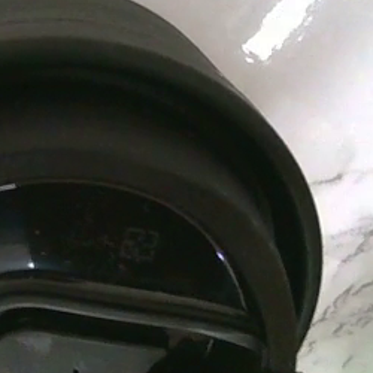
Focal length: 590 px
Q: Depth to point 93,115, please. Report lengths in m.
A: 0.075 m
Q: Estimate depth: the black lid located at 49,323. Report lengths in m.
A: 0.080 m
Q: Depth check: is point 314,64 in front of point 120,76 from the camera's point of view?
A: no
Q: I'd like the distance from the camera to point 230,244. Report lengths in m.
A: 0.079 m
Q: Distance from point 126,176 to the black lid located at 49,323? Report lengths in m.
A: 0.024 m
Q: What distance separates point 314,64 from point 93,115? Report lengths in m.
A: 0.073 m
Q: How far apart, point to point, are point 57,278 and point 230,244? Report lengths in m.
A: 0.023 m
